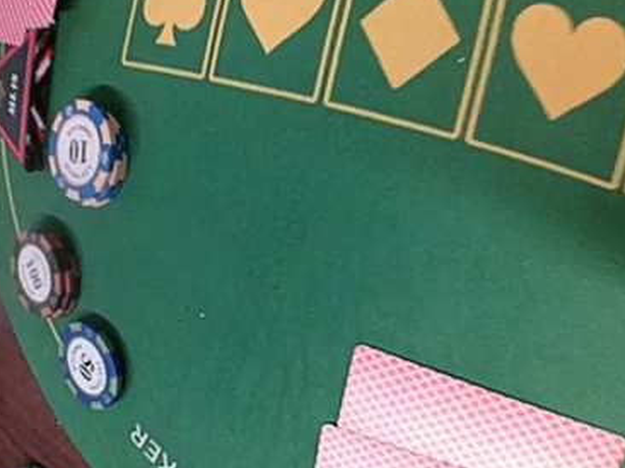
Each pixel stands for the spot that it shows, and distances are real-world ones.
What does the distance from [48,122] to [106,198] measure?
0.055 m

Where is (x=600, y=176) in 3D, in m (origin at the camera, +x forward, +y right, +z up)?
(0.137, 0.074, 0.016)

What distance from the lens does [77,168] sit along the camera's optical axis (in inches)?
8.50

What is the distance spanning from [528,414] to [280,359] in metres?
0.083

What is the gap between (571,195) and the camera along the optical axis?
0.142 metres

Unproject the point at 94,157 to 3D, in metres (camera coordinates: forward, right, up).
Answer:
(0.210, -0.083, 0.030)

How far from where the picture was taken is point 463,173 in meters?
0.155

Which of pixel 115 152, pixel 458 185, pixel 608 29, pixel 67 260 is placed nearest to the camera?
pixel 608 29

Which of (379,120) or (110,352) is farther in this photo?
(110,352)

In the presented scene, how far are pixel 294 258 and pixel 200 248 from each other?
39 mm

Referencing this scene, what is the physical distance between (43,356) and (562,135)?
0.248 metres

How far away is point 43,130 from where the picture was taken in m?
0.236

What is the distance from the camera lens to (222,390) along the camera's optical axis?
0.206 m

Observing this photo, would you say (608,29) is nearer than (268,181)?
Yes

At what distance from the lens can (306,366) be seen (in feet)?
0.613

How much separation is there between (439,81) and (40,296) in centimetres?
19.1

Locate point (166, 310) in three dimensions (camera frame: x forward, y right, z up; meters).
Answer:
(0.214, -0.055, -0.028)

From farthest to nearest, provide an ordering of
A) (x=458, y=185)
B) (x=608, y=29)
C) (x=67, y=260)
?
1. (x=67, y=260)
2. (x=458, y=185)
3. (x=608, y=29)

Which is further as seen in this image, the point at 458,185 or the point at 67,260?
the point at 67,260

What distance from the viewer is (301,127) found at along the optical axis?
0.178 meters

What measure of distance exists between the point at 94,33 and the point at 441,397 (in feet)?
0.623

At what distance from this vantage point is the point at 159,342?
0.718ft

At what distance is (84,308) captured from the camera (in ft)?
0.784
